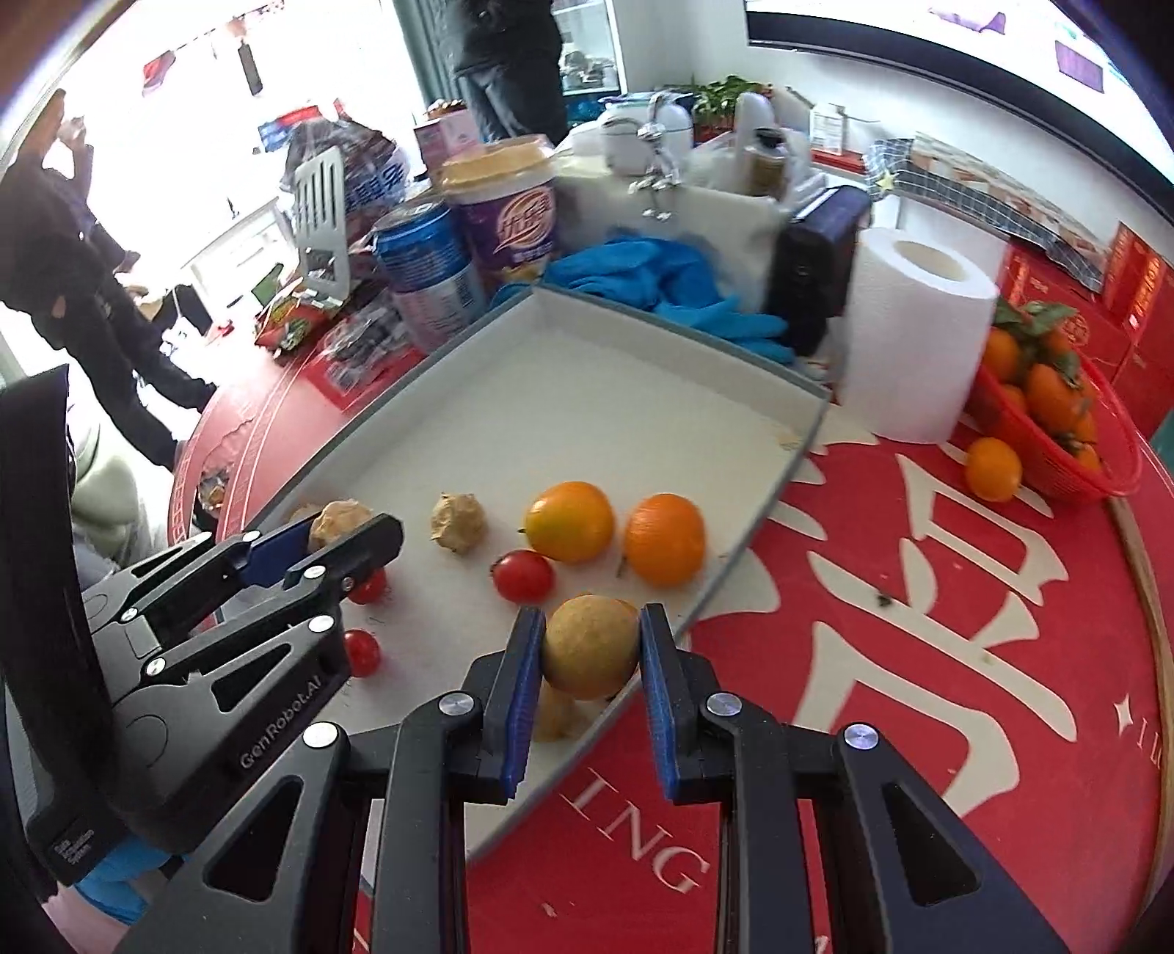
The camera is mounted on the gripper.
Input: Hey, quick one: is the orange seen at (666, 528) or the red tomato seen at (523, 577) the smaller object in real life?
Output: The red tomato
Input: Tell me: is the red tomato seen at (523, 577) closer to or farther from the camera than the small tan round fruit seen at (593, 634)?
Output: Farther
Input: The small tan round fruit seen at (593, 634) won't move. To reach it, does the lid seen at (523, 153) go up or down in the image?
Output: Down
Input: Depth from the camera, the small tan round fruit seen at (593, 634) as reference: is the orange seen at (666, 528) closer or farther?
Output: Farther
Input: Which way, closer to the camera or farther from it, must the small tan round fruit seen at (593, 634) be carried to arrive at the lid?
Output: Farther
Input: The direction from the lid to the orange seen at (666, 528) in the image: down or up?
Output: Down
